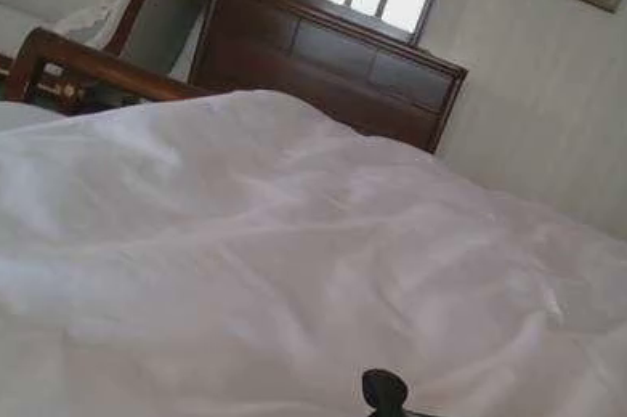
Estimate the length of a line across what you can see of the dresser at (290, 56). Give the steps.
True size ≈ 114.7 cm
Edges: (202, 28), (451, 109)
Apparent size = √((451 - 202)² + (109 - 28)²) = 262 px
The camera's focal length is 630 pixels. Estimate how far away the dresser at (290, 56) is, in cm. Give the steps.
Distance = focal length · true size / apparent size = 630 · 114.7 / 262 = 275.8 cm
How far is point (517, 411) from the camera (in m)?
0.371
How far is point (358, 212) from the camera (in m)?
0.676
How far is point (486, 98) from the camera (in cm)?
324.5
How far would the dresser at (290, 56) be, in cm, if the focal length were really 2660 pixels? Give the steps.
Distance = focal length · true size / apparent size = 2660 · 114.7 / 262 = 1164.5 cm
